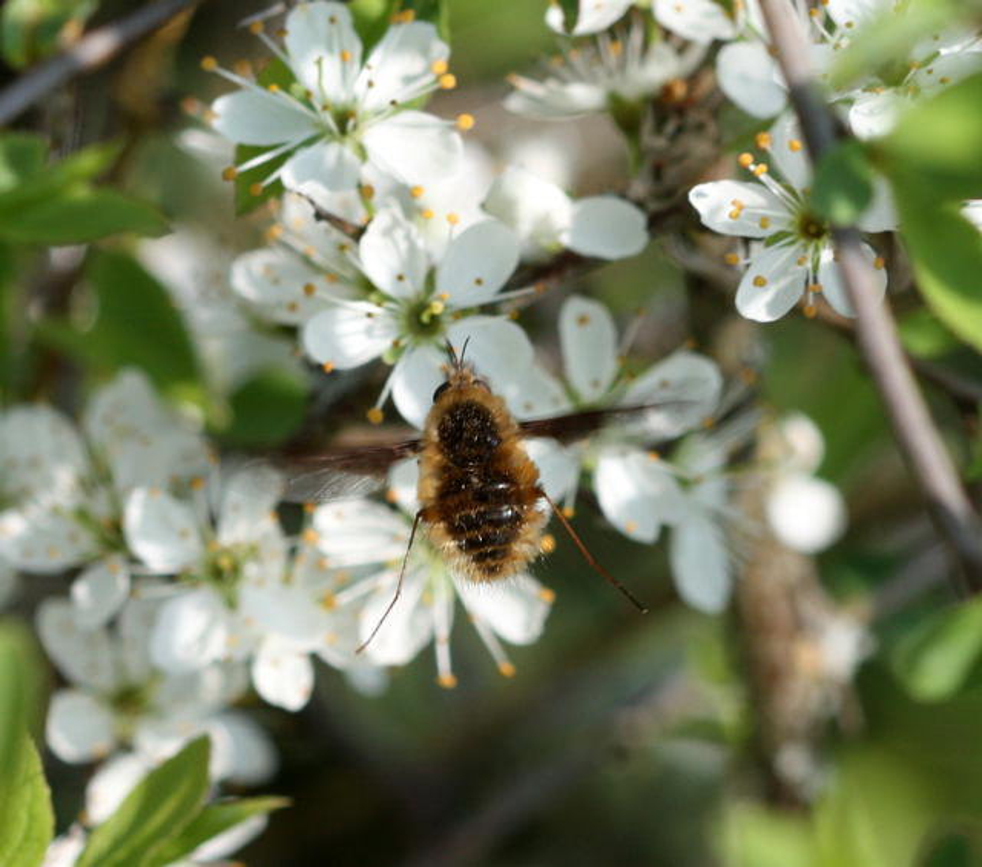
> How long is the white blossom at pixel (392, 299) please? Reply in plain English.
1.8 cm.
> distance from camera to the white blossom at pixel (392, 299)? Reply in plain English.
12.6 cm or so.
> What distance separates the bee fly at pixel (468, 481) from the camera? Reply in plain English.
Its depth is about 12.1 cm.
